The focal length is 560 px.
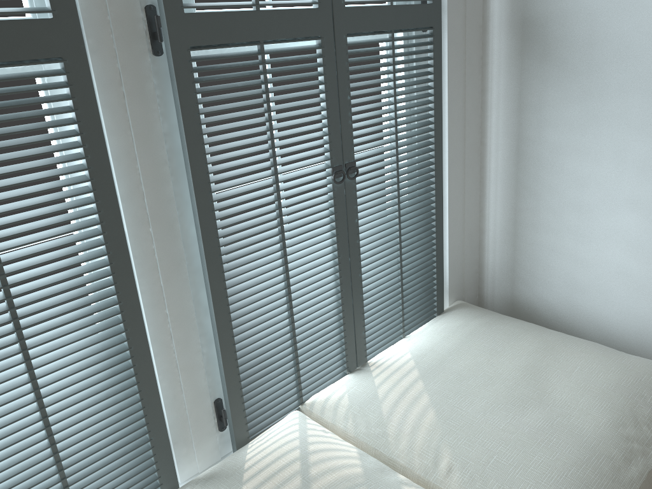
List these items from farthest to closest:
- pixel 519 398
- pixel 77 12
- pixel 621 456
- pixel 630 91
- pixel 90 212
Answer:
pixel 630 91, pixel 519 398, pixel 621 456, pixel 90 212, pixel 77 12

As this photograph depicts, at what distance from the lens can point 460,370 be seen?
4.98 feet

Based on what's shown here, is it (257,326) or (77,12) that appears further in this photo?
(257,326)

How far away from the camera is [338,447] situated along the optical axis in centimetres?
130

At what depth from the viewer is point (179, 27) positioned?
3.45 feet

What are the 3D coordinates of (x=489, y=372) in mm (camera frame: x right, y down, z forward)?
(434, 340, 1496)

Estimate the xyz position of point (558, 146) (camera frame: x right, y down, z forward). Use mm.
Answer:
(699, -296, 1701)

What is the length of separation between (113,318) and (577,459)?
99 cm

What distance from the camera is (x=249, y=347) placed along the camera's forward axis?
4.42 ft

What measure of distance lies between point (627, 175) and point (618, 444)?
754mm

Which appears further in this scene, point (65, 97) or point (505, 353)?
point (505, 353)

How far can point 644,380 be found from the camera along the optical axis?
141cm

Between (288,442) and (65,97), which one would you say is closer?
(65,97)

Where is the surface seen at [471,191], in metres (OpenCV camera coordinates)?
(0.49, -0.18, 1.91)

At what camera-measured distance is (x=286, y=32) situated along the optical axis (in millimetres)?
1224

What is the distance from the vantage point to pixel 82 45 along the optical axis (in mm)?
940

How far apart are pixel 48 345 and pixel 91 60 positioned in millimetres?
517

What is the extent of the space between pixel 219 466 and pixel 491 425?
0.63m

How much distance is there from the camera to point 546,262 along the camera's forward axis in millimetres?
1843

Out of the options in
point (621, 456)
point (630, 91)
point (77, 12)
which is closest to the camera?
point (77, 12)

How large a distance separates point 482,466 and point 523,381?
0.32m

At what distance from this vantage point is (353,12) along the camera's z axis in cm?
135

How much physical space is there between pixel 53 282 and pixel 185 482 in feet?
2.07
